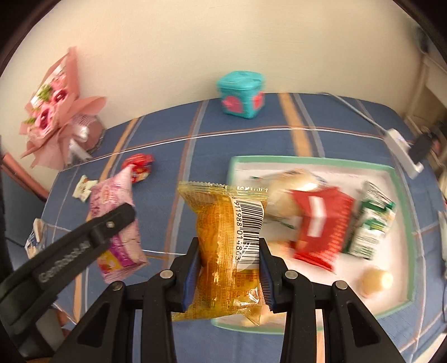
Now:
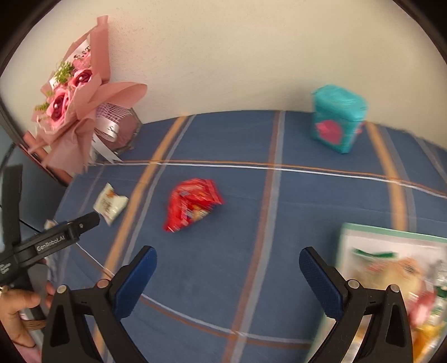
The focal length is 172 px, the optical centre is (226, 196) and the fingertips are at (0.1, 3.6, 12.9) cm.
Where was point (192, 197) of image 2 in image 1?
[138, 166]
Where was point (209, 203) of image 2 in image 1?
[148, 166]
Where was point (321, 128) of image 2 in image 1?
[227, 104]
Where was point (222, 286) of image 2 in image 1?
[156, 219]
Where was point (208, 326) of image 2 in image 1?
[149, 253]
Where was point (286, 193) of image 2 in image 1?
[199, 151]
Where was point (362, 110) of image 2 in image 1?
[254, 81]
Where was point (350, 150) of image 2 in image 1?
[256, 115]
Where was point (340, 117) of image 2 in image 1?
[234, 90]
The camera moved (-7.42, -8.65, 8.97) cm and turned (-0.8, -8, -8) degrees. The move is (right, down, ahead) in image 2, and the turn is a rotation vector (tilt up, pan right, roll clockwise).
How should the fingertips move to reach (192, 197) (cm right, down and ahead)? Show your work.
In image 1: (138, 166)
Lens distortion: too large to triangulate
Estimated depth ≈ 19.9 cm
Right of the camera = (x - centre x) · depth / focal length = (192 - 226) · 19.9 / 172 = -3.9 cm
Down from the camera = (y - centre y) · depth / focal length = (197 - 196) · 19.9 / 172 = 0.1 cm
From the fingertips = (right, down, depth) - fingertips = (-3.9, 0.1, 19.9) - (0.1, 3.6, 12.9) = (-4.0, -3.5, 7.0) cm
Between the fingers? no
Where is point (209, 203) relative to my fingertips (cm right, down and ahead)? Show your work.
In image 1: (148, 166)
Lens distortion: too large to triangulate
Estimated depth ≈ 19.9 cm
Right of the camera = (x - centre x) · depth / focal length = (209 - 226) · 19.9 / 172 = -2.0 cm
Down from the camera = (y - centre y) · depth / focal length = (203 - 196) · 19.9 / 172 = 0.8 cm
From the fingertips = (right, down, depth) - fingertips = (-2.0, 0.8, 19.9) - (0.1, 3.6, 12.9) = (-2.1, -2.8, 7.0) cm
Between the fingers? no
